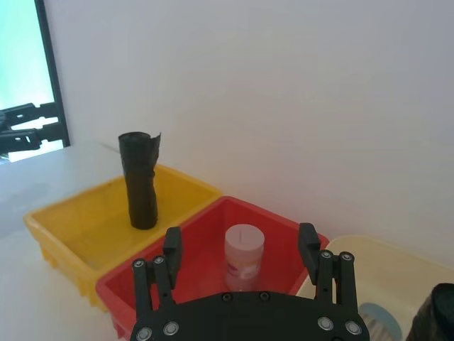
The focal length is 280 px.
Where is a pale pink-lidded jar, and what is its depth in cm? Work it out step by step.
Pixel: (245, 241)
Opposite edges: (225, 257), (261, 257)
Apparent span = 261 - 225 = 36 px
True span: about 4.3 cm
Depth = focal length * true span / apparent span = 280 * 4.3 / 36 = 33.4 cm
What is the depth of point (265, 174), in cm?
47.9
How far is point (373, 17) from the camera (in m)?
0.310
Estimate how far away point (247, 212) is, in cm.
42.8
